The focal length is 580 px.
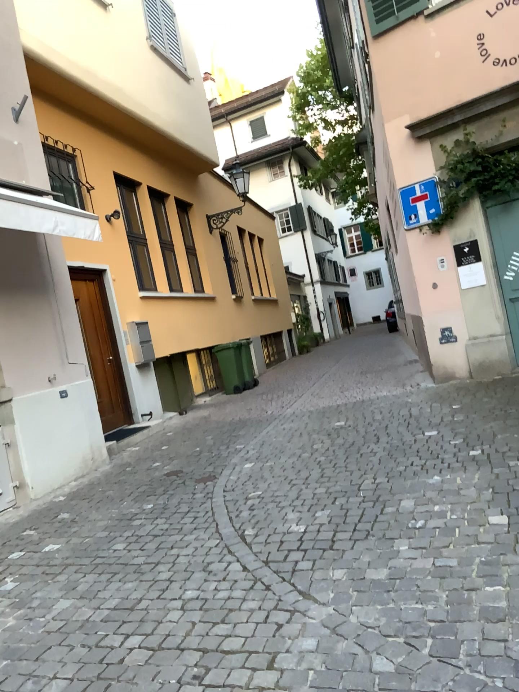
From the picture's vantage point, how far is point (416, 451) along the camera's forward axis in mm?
4648

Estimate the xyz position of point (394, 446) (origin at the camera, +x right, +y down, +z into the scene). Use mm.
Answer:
(1167, 920, 4926)

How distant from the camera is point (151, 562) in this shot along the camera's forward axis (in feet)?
11.4

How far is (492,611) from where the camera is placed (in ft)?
7.71

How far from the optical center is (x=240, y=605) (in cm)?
277

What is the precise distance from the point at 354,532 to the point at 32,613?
180 centimetres

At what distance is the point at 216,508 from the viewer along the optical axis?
4.28 meters

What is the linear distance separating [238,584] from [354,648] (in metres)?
0.89

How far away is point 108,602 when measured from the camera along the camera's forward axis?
302 cm

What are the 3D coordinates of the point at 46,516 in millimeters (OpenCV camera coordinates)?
(-1742, 1460, 4727)

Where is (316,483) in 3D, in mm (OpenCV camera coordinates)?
(441, 1105, 4375)

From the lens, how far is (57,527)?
14.5 feet

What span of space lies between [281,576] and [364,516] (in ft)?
2.56

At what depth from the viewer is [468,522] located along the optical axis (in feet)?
10.4

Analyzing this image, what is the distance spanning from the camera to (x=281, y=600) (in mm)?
2756
